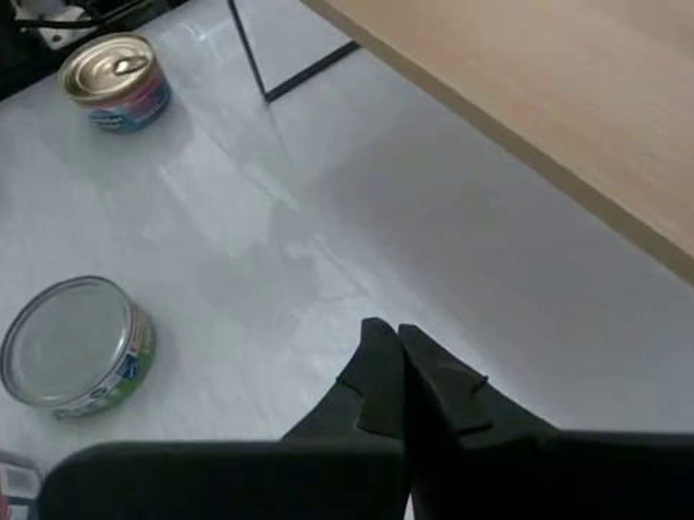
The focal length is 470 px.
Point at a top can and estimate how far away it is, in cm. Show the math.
Position in the image: (109, 65)
Edges: (66, 89), (151, 46)
Size in pixels = √((151 − 66)² + (89 − 46)²) = 95 px
Actual size ≈ 8.1 cm
Depth = focal length × actual size / size in pixels = 470 × 8.1 / 95 = 40.1 cm
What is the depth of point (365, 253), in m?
0.330
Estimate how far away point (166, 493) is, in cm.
3.5
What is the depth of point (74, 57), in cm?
41.6
